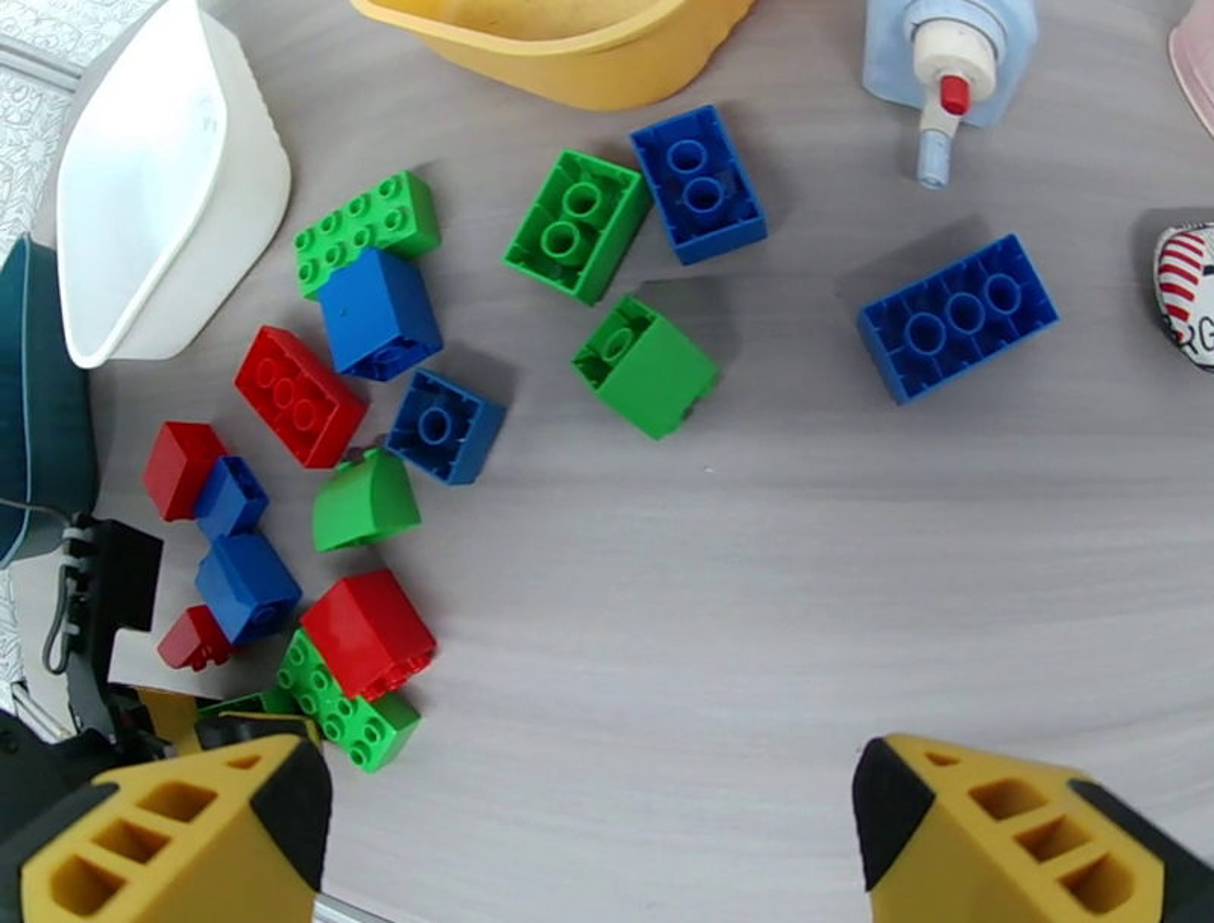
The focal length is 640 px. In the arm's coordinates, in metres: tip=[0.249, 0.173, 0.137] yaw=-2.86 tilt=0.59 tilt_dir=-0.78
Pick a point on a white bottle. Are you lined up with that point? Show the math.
White bottle: pixel (949, 61)
Going straight down, the gripper lands at: (729, 623)
Offset right in the image: about 0.079 m
Offset up in the image: about 0.159 m
Image right, in the arm's axes = (cos(yaw), sin(yaw)) = (cos(-2.86), sin(-2.86)) = (-0.961, -0.278)
Image up, in the arm's axes = (-sin(yaw), cos(yaw)) = (0.278, -0.961)
Move = offset right * image right + offset up * image up = 0.079 * (-0.961, -0.278) + 0.159 * (0.278, -0.961) = (-0.032, -0.175) m
Goal = tip + move = (0.249, 0.173) + (-0.032, -0.175) = (0.217, -0.002) m
Distance to move = sqrt((-0.032)^2 + (-0.175)^2) = 0.178 m
Lined up (within 0.02 m)? 0.178 >= 0.02, so no
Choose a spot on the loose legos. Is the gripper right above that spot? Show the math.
Loose legos: pixel (442, 424)
Going straight down, the gripper lands at: (729, 623)
Offset right in the image: about -0.100 m
Offset up in the image: about 0.069 m
Image right, in the arm's axes = (cos(yaw), sin(yaw)) = (cos(-2.86), sin(-2.86)) = (-0.961, -0.278)
Image up, in the arm's axes = (-sin(yaw), cos(yaw)) = (0.278, -0.961)
Move = offset right * image right + offset up * image up = -0.100 * (-0.961, -0.278) + 0.069 * (0.278, -0.961) = (0.115, -0.039) m
Goal = tip + move = (0.249, 0.173) + (0.115, -0.039) = (0.364, 0.134) m
Distance to move = sqrt(0.115^2 + (-0.039)^2) = 0.121 m
Lined up (within 0.02 m)? 0.121 >= 0.02, so no
